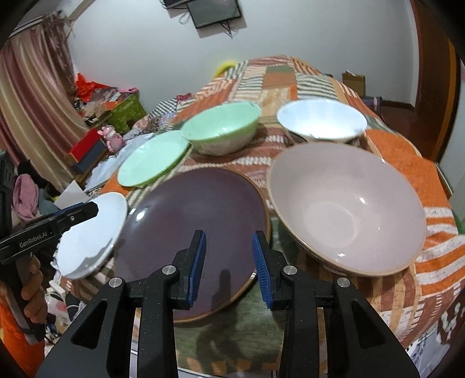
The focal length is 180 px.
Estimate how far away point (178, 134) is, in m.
0.40
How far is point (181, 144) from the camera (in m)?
0.37
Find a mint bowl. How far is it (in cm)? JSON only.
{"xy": [228, 124], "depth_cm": 34.0}
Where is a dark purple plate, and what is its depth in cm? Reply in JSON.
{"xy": [217, 201], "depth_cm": 19.7}
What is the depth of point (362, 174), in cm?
15.9
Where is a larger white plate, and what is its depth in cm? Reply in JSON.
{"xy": [84, 247], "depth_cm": 23.4}
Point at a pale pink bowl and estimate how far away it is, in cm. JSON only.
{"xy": [357, 215], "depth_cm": 15.1}
